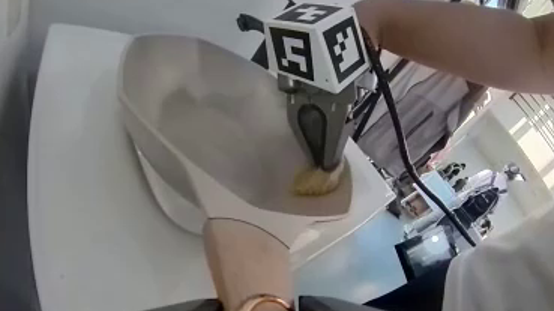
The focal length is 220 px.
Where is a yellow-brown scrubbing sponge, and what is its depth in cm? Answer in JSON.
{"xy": [316, 182], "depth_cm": 29.3}
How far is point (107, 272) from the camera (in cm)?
13.7
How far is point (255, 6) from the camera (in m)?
0.395
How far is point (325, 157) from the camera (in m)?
0.294
